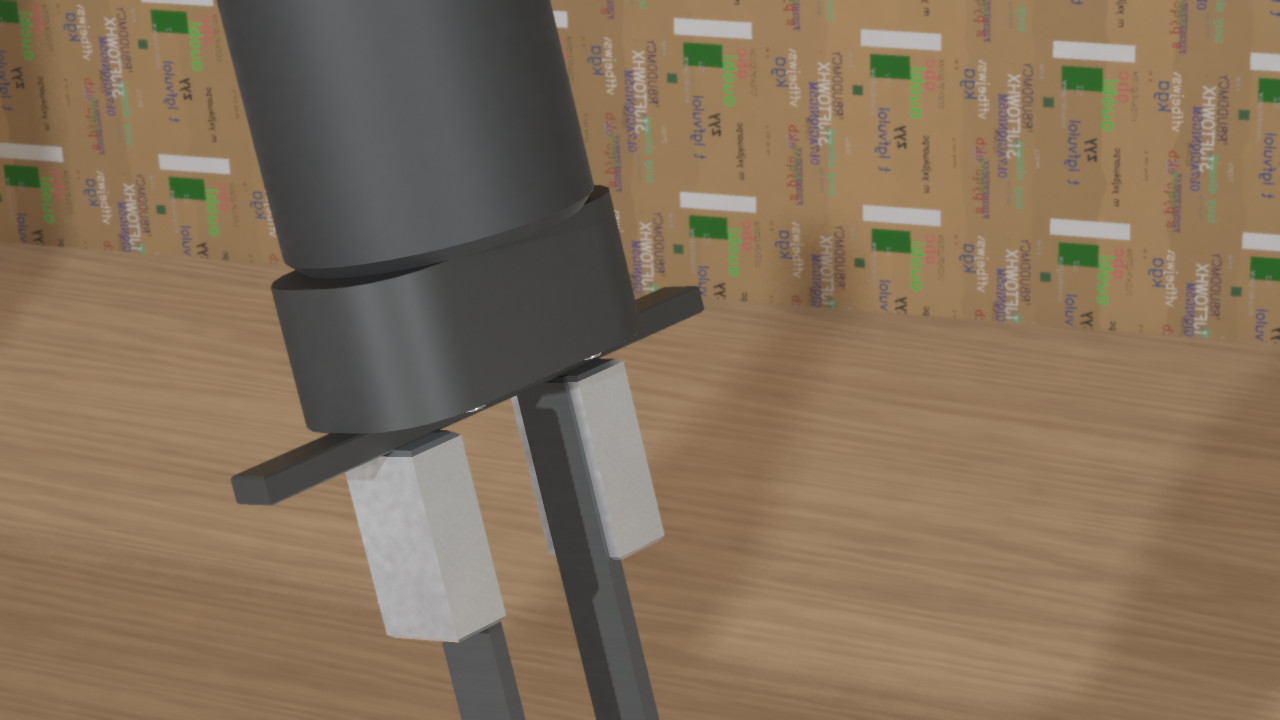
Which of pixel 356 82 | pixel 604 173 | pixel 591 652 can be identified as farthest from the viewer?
pixel 604 173

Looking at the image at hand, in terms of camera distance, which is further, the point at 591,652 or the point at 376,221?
the point at 591,652

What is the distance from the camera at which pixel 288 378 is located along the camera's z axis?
9.995 ft

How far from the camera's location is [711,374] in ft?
9.918

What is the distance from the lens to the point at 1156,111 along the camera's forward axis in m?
2.965

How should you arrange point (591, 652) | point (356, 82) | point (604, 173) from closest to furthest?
point (356, 82) → point (591, 652) → point (604, 173)

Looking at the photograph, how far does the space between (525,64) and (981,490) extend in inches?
85.02

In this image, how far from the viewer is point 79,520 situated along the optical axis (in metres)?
2.837

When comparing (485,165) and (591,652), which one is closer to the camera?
(485,165)

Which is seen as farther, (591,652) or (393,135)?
(591,652)

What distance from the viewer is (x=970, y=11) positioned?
2.966 metres

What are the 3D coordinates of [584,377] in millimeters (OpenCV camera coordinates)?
(-12, 4, 732)

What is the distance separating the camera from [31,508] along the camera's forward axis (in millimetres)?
2857

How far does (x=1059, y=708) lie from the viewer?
2.535 meters

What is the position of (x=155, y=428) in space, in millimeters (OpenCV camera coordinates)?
(-412, 58, 2973)

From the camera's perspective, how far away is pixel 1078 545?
107.91 inches

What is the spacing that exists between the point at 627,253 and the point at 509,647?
0.611m

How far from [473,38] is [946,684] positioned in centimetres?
192.7

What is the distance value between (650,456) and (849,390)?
200 millimetres

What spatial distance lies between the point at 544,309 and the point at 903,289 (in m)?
2.407

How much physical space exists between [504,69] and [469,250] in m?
0.036

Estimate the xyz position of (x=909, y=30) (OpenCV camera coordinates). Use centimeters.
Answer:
(23.0, -28.1, 298.8)

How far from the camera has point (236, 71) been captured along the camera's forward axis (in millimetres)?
702
